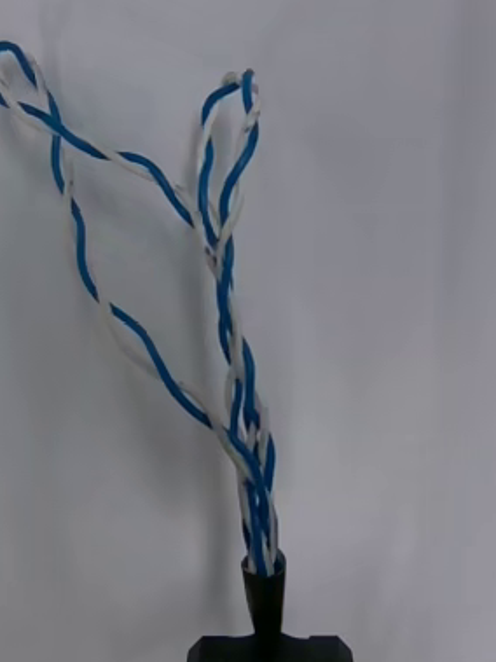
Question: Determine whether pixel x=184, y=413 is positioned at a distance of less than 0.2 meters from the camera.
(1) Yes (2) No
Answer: (1)

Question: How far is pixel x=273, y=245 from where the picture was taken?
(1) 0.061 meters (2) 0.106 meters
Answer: (2)

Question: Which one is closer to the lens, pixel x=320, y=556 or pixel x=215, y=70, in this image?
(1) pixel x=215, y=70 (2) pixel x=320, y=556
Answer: (1)

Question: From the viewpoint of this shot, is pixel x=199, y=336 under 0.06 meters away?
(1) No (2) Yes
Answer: (1)

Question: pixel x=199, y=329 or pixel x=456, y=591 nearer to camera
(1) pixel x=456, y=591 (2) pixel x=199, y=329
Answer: (2)

